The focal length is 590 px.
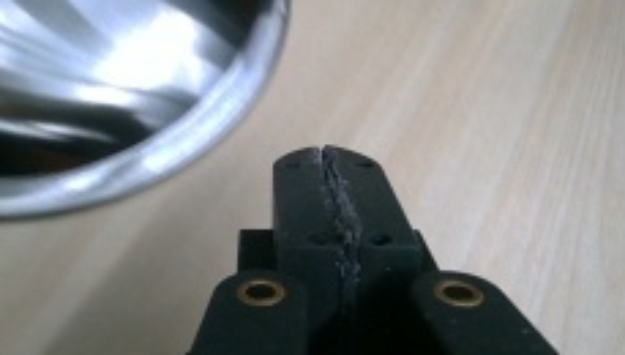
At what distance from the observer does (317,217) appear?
8.6cm

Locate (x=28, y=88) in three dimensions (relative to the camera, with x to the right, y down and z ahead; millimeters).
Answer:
(-72, -23, 145)

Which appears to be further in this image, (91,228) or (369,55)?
(369,55)

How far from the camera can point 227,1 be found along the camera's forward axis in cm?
17.1

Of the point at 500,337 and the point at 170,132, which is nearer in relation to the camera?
the point at 500,337

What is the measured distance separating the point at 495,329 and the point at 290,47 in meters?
0.121

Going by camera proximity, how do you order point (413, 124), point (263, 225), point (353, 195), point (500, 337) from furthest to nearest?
point (413, 124) → point (263, 225) → point (353, 195) → point (500, 337)

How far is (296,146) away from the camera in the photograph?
16.1cm

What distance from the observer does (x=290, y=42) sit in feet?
0.568

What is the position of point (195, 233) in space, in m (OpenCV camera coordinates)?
(-0.029, 0.014, 0.146)

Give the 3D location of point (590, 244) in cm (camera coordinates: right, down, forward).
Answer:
(7.6, 1.8, 17.0)

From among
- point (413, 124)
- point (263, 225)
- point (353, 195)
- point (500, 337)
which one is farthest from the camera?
point (413, 124)

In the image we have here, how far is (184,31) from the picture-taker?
16.3cm

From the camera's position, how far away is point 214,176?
6.01 inches

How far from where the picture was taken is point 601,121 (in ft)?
0.614

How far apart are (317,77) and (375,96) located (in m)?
0.017

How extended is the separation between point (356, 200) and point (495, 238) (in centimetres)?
8.6

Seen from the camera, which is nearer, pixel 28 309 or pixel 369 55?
pixel 28 309

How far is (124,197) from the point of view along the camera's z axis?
0.145 m

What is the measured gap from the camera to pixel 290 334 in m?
0.064

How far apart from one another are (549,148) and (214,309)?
0.140 meters

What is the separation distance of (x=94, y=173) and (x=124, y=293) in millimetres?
31

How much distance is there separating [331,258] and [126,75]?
0.322ft
